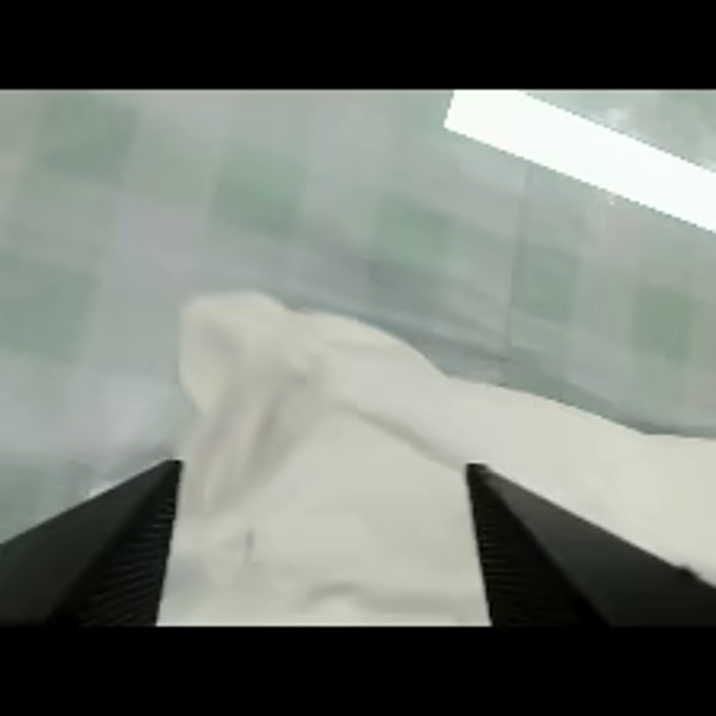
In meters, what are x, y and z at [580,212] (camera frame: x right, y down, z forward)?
(0.132, -0.085, 0.412)

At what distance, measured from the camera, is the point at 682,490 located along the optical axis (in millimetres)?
414

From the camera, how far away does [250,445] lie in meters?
0.334

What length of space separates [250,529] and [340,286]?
11.7 centimetres

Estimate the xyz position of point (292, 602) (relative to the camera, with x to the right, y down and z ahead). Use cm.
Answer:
(-1.8, 10.0, 32.9)

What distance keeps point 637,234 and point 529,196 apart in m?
0.071

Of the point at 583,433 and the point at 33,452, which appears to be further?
the point at 583,433

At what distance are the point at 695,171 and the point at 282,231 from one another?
10.13 inches

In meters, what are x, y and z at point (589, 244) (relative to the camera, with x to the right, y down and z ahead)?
(0.137, -0.068, 0.412)

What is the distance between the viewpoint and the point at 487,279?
386 millimetres

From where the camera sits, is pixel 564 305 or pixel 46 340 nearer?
pixel 46 340

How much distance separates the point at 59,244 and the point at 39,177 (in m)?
0.029

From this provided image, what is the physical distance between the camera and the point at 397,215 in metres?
0.373

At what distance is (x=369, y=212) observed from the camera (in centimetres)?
36.8

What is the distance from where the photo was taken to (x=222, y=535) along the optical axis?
324 mm

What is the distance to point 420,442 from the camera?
14.24 inches

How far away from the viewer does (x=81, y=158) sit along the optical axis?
323 millimetres

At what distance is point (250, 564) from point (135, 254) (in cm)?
14.0

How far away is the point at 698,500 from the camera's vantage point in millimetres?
416

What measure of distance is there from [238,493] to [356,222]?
0.454 feet
